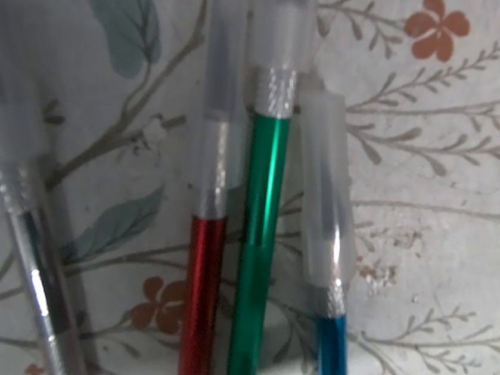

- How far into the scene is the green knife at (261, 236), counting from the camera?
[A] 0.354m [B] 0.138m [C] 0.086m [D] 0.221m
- C
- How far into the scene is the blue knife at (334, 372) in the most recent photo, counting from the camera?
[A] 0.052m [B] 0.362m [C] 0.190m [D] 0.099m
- D
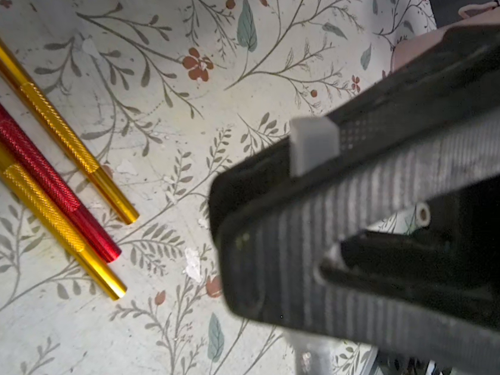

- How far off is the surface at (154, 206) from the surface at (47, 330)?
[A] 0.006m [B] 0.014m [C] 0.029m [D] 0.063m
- D
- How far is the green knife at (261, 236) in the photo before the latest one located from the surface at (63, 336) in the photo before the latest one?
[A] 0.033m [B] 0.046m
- B
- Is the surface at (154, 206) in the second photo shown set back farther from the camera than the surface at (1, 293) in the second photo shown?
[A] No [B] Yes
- B
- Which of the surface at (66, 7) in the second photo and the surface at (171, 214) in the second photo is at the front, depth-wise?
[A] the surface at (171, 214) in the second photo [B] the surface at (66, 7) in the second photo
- B
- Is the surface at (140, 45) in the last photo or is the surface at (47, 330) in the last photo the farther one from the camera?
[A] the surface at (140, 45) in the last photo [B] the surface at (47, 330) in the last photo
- A
